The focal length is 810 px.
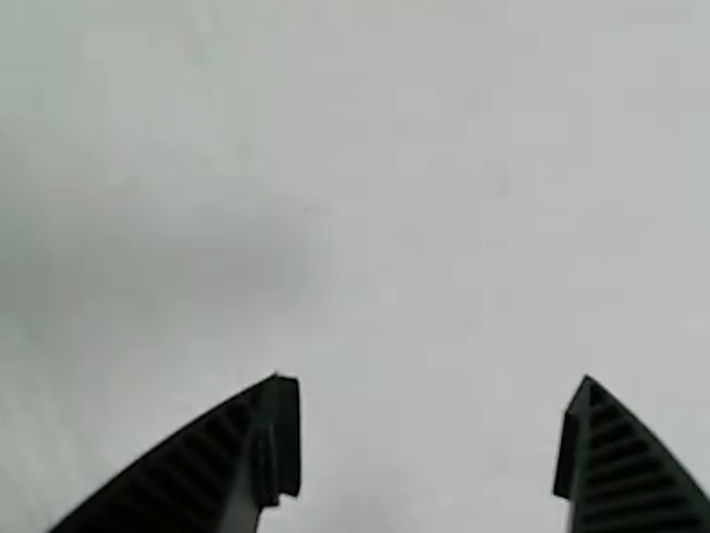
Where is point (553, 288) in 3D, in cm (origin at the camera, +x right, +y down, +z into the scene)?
(4.4, 0.5, 18.5)

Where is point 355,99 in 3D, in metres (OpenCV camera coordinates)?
(0.000, -0.036, 0.178)

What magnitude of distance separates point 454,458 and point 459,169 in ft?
0.226

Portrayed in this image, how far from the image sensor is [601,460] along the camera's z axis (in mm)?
107

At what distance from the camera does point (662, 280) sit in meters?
0.184

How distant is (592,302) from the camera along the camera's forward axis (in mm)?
186

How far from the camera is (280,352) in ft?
0.624

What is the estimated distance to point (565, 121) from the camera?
177 mm

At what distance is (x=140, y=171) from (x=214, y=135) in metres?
0.019

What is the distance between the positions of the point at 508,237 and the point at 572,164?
0.021m

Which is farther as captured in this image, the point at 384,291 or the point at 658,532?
the point at 384,291

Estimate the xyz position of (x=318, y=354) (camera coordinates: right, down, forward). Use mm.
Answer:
(-9, 21, 190)

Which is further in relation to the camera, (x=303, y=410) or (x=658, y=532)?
(x=303, y=410)

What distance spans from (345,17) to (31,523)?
0.473ft

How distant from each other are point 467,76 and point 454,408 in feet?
0.249

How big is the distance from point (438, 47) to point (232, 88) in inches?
1.78

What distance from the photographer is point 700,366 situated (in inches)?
7.45

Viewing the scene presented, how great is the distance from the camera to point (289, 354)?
190mm

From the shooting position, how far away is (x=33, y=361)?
0.632ft

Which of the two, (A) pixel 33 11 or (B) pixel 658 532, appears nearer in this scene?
(B) pixel 658 532

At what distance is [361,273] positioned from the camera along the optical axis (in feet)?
0.610
